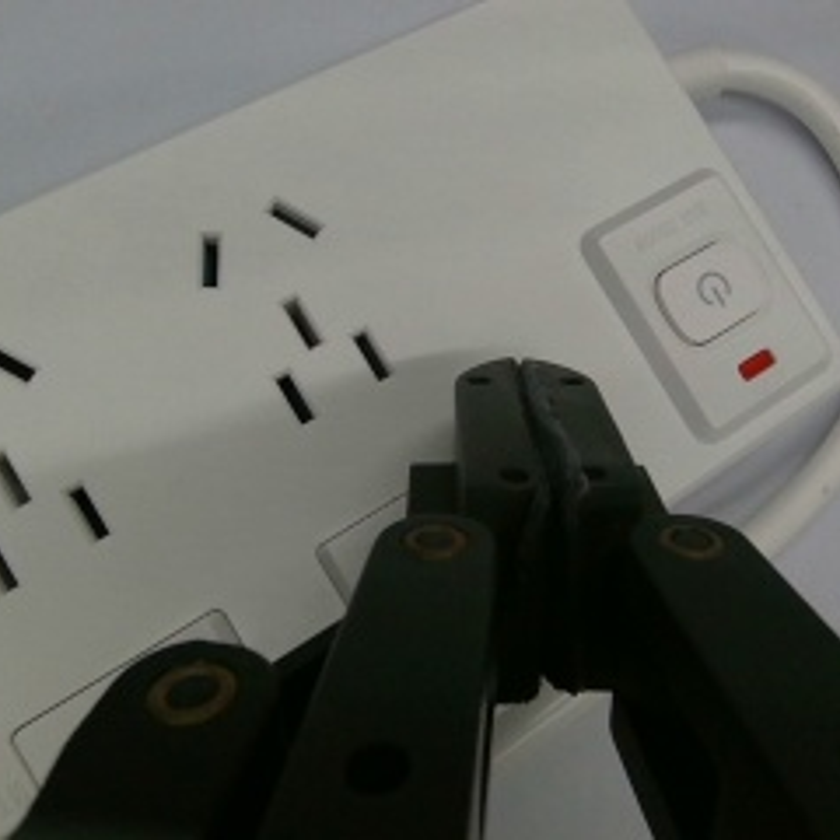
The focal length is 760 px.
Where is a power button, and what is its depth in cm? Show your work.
Pixel: (708, 288)
Endpoints: (691, 258), (733, 327)
Size in the image = sqrt((733 - 691)^2 + (327 - 258)^2) = 81 px
Real size: about 1.3 cm
Depth = focal length * real size / size in the image = 760 * 1.3 / 81 = 12.2 cm
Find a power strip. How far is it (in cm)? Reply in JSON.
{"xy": [82, 428], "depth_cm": 10.3}
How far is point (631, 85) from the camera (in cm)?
12.6
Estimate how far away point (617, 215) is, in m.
0.12
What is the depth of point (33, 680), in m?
0.10
